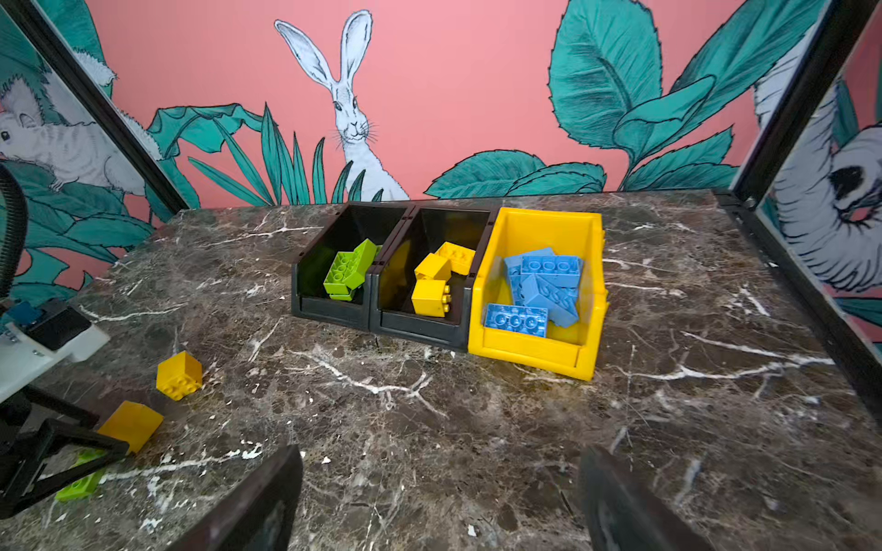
<question>Am I closer to the yellow brick seen at (179, 373) or to the blue brick seen at (525, 320)?</question>
<answer>Nearer: the blue brick</answer>
<question>Please say if the yellow bin seen at (525, 230) is on the left or right of the tool.</question>
<answer>Right, no doubt.</answer>
<question>After going 190 millimetres forward, am I still short of the yellow bin seen at (525, 230)?</question>
<answer>Yes.</answer>
